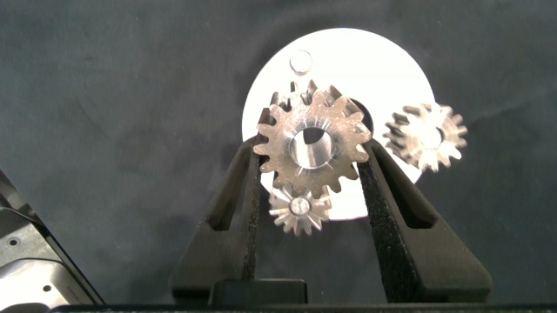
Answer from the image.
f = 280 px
The distance between the lens and the white disc @ (370, 61) is 19.1 cm.
distance from the spot at pixel (515, 94) to the white disc @ (370, 61) is roughly 10.6 cm
Comparing how far the bare peg @ (300, 61) and the smaller gear @ (282, 140) are from the camera, the farther is the bare peg.
Straight-line distance, the spot at pixel (418, 199) to the bare peg @ (300, 61): 11.9 cm.
Of the spot at pixel (443, 277) and the spot at pixel (104, 276), the camera is farther from the spot at pixel (104, 276).
The distance between the camera and the spot at pixel (535, 156) comes out to 20.6 cm.
Between the spot at pixel (418, 199) and the spot at pixel (31, 53), the one that lies farther from the camera is the spot at pixel (31, 53).
From the viewpoint of this photo, the spot at pixel (515, 94) is 19.6 cm away.
